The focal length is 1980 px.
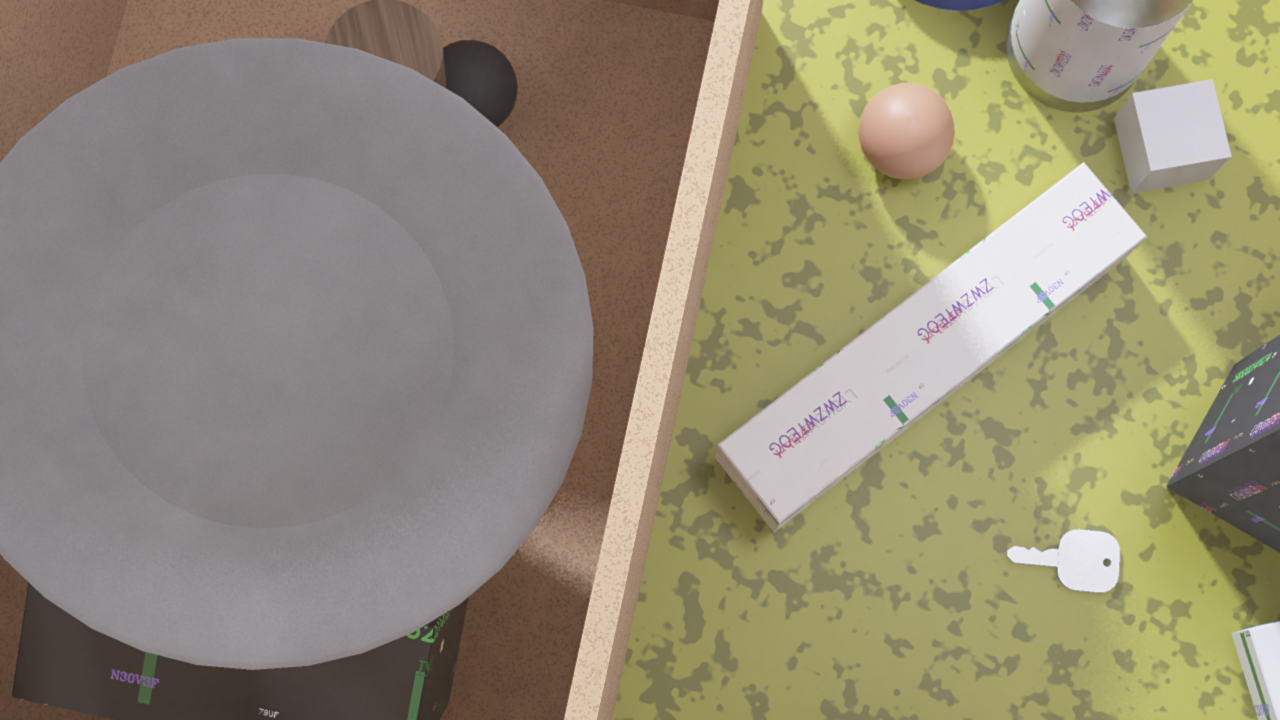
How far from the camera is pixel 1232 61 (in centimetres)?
91.3

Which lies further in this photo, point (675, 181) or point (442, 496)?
point (675, 181)

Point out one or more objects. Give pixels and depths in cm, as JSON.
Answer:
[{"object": "plate", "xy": [278, 353], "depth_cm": 69.2}, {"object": "box", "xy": [928, 347], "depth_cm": 84.8}]

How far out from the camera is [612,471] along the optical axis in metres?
0.875

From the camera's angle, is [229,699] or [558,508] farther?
[558,508]

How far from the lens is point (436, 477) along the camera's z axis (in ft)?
2.342

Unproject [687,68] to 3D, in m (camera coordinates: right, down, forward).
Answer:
(0.022, -0.134, 0.911)

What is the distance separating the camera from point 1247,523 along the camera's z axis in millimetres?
854

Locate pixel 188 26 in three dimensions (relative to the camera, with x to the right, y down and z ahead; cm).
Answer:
(-20.9, -15.5, 91.6)

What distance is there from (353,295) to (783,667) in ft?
0.925

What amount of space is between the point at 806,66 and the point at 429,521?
0.318 metres

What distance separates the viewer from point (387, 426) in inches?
27.88

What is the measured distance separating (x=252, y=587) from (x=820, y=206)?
332 mm

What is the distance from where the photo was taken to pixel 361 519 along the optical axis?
0.713m

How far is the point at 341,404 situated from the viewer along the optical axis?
70.2cm

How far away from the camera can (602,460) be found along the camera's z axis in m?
0.876

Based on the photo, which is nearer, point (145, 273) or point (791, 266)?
point (145, 273)

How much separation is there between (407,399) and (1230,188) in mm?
413
